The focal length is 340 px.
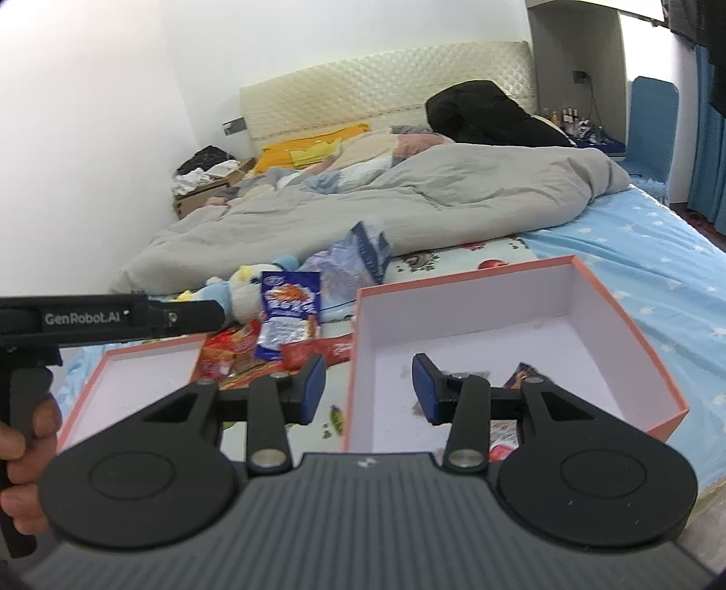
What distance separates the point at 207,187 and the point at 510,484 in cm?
207.3

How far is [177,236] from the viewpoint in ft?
2.984

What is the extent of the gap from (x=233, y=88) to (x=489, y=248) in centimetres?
203.4

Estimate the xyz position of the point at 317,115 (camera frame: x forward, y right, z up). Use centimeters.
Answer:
(184.2, -30.4, 99.9)

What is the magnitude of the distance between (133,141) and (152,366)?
4.975ft

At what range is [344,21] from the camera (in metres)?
1.589

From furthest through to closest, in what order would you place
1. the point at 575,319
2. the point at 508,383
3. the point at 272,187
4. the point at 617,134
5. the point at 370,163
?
the point at 617,134
the point at 272,187
the point at 370,163
the point at 575,319
the point at 508,383

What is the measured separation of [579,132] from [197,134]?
255.1 centimetres

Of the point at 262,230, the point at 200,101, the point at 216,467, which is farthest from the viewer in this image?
the point at 200,101

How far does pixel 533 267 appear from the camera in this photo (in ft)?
1.489

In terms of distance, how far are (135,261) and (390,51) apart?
5.770 ft

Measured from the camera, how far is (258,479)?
0.163ft

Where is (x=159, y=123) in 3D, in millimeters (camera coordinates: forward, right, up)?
(1641, -1306, 986)

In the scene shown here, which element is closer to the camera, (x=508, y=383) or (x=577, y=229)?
(x=508, y=383)

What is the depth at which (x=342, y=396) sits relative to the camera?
18.55 inches

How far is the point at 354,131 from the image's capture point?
70.67 inches

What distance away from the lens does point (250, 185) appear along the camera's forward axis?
1.348m

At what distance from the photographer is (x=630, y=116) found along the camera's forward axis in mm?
1250

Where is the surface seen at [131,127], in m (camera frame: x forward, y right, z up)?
(1.396, -1.324, 0.857)

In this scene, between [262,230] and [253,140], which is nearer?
[262,230]

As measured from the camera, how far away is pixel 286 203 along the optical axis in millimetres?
996

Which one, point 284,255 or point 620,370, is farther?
point 284,255

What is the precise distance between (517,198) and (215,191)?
163.9 cm
